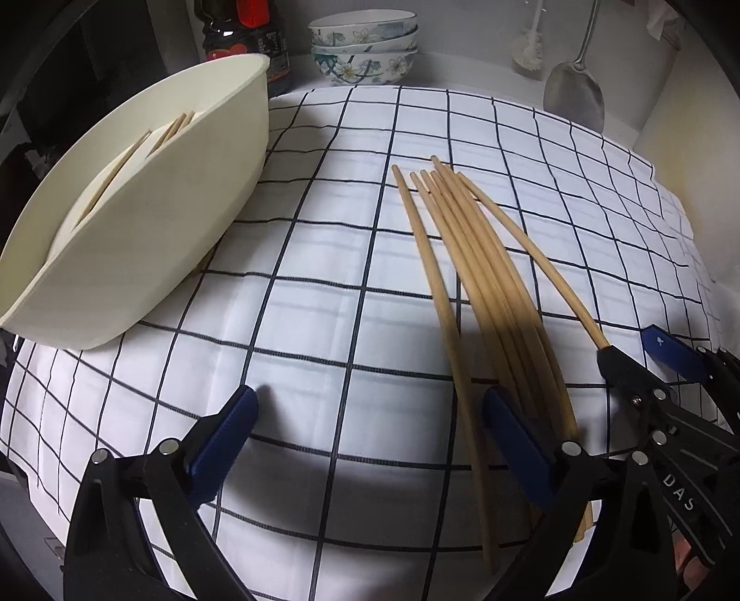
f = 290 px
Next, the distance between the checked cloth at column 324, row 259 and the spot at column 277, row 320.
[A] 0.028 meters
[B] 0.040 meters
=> B
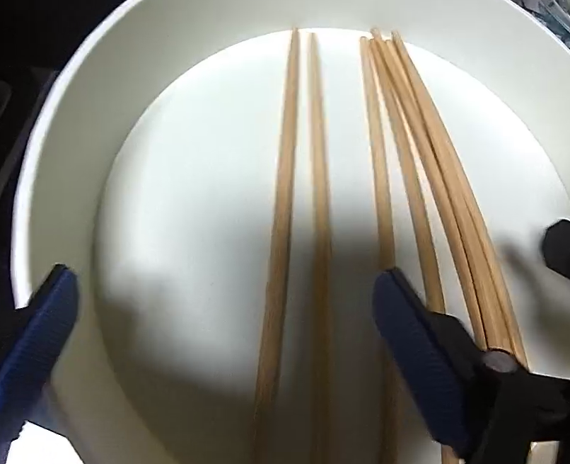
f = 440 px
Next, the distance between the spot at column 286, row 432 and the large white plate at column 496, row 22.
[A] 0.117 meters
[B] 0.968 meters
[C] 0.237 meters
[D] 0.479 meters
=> C
